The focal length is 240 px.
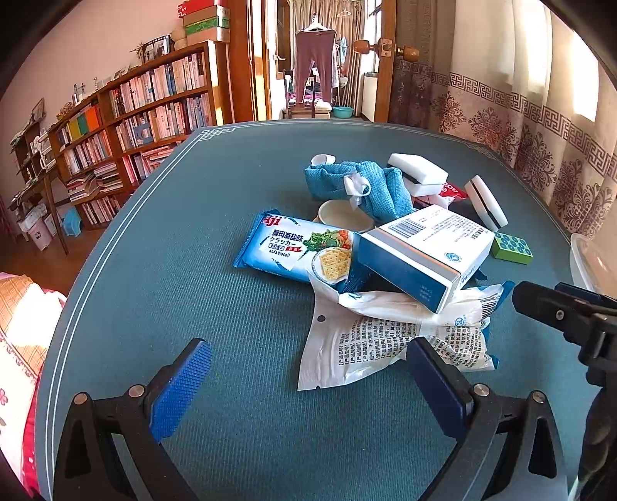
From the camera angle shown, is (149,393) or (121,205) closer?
(149,393)

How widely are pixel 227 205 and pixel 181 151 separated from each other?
10.34 inches

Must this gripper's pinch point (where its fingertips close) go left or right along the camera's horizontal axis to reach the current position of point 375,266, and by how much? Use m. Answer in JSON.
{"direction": "right", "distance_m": 0.040}

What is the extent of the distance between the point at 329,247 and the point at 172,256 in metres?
0.15

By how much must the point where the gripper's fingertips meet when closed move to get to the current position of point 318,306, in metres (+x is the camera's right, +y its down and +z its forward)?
(0.006, -0.010, 0.035)

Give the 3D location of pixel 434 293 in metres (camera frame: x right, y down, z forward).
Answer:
(0.064, 0.011, 0.111)

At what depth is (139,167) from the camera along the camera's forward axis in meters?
1.17

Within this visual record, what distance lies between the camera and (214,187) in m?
0.28

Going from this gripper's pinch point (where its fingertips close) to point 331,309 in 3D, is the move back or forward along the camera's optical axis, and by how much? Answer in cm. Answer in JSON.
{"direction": "forward", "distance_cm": 2.6}

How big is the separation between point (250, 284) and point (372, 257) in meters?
0.10

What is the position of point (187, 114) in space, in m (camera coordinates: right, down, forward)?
(-0.677, -0.866, 0.972)

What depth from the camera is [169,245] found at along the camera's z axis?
0.21 metres

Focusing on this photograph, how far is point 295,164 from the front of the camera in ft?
1.03

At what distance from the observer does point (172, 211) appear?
0.25 meters

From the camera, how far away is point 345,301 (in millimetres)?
126

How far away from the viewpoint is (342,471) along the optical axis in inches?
3.80

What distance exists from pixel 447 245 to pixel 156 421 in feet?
0.56

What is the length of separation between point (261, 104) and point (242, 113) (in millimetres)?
174

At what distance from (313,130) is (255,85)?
104.5 centimetres

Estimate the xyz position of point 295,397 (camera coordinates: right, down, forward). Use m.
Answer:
(-0.009, 0.075, 0.128)

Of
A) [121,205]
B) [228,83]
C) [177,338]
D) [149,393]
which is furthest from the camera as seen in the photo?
[121,205]

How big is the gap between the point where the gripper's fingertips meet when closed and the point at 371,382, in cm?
5.1

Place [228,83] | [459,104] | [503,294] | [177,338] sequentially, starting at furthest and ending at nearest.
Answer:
[228,83]
[459,104]
[177,338]
[503,294]

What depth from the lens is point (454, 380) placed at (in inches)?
2.73

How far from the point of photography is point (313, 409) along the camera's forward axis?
123mm

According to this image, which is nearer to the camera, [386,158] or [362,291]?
[362,291]

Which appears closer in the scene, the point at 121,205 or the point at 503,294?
the point at 503,294
